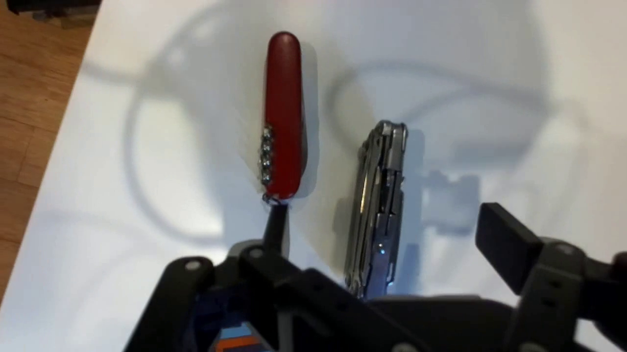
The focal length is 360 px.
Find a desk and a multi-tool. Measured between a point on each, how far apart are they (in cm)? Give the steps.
Desk: pixel (166, 161), depth ≈ 19.9 cm
Multi-tool: pixel (379, 206), depth ≈ 19.4 cm
Gap in the image plane ≈ 11.9 cm
Depth gap = 19.9 − 19.4 = 0.5 cm
Total distance = √(gap in the image plane² + depth gap²) = √(11.9² + 0.5²) = 11.9 cm
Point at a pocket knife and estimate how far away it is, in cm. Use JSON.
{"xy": [285, 112], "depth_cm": 19.3}
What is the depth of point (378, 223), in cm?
19.3
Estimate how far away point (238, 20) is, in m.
0.20
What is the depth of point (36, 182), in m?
0.94
